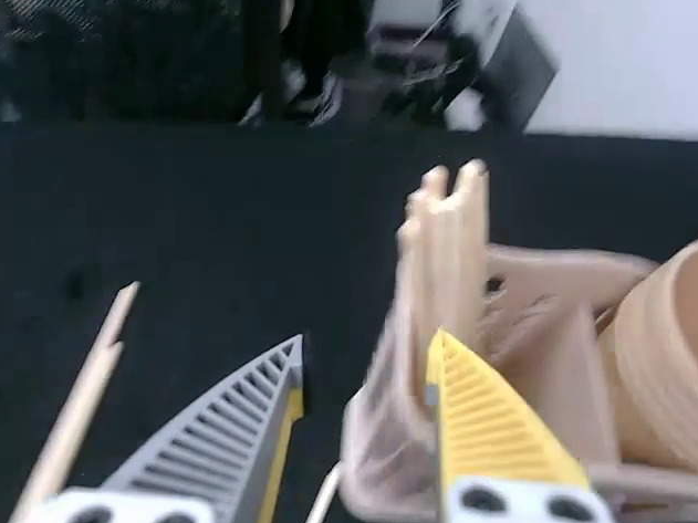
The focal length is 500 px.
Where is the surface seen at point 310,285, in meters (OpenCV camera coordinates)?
(-0.026, 0.016, 0.339)

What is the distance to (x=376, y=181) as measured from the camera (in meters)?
0.40

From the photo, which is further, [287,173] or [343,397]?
[287,173]

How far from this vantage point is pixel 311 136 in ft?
1.37

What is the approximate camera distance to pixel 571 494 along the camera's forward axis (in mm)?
75

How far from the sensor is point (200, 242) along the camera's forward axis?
13.59 inches

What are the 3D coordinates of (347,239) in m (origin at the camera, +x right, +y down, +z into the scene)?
(-0.001, -0.016, 0.366)

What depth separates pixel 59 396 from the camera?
0.913ft

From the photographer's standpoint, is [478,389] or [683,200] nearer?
[478,389]

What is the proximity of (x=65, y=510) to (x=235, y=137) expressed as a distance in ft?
1.20

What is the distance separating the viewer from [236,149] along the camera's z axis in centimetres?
39.8

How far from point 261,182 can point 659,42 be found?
87.3 cm

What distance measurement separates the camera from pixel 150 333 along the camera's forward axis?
0.30m

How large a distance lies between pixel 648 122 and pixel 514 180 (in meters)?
0.69

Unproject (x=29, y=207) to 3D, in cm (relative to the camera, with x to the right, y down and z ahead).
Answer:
(-21.8, -3.7, 33.9)

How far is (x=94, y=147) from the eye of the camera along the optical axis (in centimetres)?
37.7

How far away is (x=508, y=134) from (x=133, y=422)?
14.93 inches

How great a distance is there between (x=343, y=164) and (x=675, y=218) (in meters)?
0.28

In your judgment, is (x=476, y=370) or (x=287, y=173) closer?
(x=476, y=370)

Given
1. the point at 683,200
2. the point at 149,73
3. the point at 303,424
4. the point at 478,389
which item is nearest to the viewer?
the point at 478,389

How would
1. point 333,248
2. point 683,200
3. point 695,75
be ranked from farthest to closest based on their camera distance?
point 695,75, point 683,200, point 333,248

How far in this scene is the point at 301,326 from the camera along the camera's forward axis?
0.32 meters

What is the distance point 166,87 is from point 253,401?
67.8 centimetres
